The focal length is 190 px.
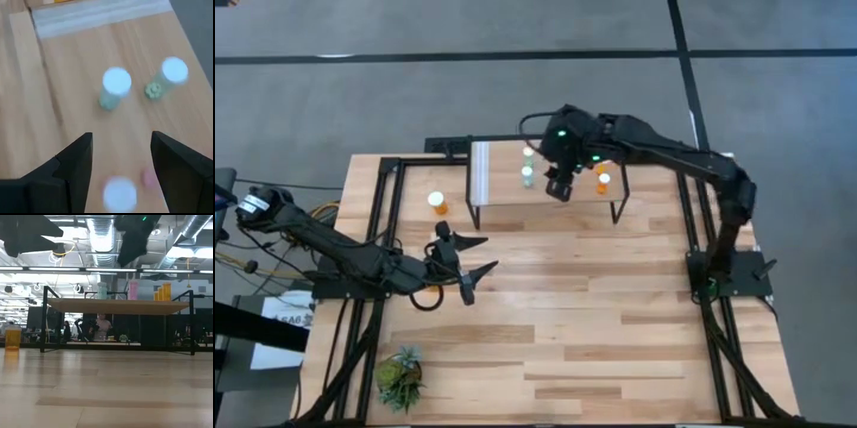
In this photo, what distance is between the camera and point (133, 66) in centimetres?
24.5

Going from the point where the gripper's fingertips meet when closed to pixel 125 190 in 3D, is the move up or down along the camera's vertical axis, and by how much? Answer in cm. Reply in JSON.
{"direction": "down", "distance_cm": 4.6}

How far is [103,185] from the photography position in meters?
0.203

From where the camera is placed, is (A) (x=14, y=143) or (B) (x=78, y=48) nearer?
(B) (x=78, y=48)

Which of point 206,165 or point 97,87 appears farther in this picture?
point 97,87

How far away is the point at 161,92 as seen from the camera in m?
0.213

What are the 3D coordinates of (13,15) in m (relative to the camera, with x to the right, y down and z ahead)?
(-0.201, -0.197, 0.408)

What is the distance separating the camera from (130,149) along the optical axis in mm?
217

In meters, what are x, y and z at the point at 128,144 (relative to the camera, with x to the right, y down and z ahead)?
(0.025, 0.043, 0.218)

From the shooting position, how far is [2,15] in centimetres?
40.4

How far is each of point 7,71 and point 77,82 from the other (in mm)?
219

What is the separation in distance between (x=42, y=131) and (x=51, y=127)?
0.057 ft

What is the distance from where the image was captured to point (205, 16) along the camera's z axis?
1.462 meters

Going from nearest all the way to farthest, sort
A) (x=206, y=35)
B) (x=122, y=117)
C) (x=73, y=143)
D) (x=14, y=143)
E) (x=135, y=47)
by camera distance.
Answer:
(x=73, y=143) < (x=122, y=117) < (x=135, y=47) < (x=14, y=143) < (x=206, y=35)

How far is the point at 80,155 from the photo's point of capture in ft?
0.249

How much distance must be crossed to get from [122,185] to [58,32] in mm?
198

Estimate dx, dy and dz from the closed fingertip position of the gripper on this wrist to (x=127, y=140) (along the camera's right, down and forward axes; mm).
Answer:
(15, 19, 110)

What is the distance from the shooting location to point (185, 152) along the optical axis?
77 mm

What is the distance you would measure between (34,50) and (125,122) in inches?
10.85

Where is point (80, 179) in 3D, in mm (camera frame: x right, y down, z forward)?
(-10, 30, 77)

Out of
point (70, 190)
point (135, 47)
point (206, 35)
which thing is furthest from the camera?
point (206, 35)

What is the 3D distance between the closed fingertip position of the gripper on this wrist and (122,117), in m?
0.117

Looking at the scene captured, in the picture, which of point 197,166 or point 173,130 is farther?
point 173,130

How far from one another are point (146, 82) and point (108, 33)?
3.21 inches

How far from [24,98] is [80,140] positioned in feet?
1.019

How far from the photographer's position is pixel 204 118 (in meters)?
0.239

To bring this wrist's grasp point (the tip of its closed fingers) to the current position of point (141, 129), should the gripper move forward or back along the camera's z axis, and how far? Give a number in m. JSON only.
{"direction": "forward", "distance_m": 0.115}
